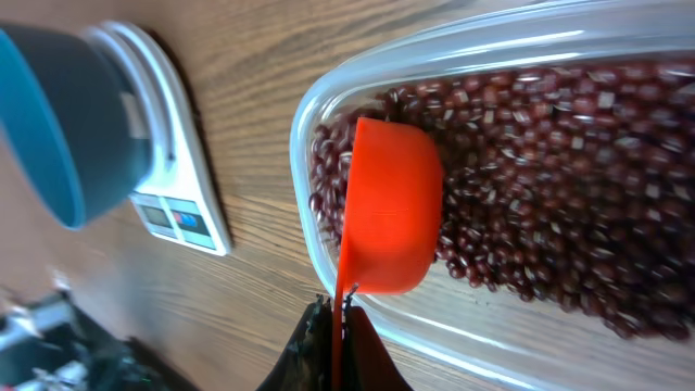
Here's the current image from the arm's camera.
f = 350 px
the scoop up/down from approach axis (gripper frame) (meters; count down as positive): -0.020
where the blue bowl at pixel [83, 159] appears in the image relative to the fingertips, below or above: above
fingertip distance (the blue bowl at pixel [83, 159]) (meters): 0.239
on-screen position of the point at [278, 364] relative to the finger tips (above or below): below
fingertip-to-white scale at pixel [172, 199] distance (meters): 0.307
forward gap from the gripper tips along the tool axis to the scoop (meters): 0.020
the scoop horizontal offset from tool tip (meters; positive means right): +0.014
